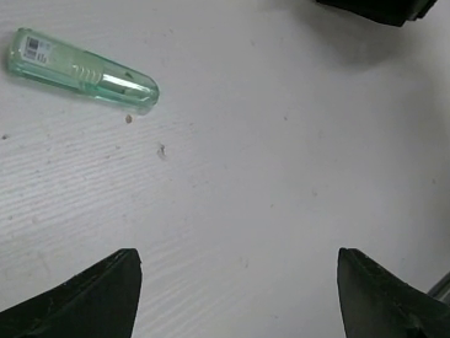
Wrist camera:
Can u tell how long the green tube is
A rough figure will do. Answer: Approx. 8 cm
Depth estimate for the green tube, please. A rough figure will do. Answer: Approx. 26 cm
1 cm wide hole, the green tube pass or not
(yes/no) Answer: No
